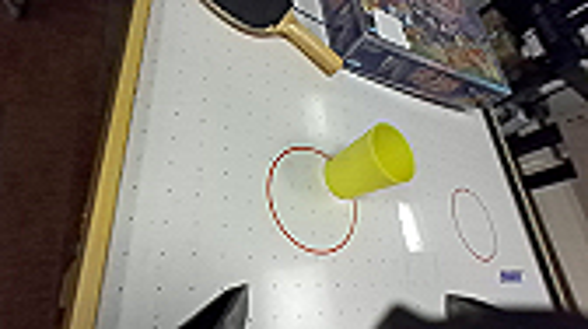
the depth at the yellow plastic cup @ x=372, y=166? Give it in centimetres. 32cm.
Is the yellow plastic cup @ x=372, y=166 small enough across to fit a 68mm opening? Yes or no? Yes.
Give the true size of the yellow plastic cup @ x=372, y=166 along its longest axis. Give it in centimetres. About 10cm, I think.
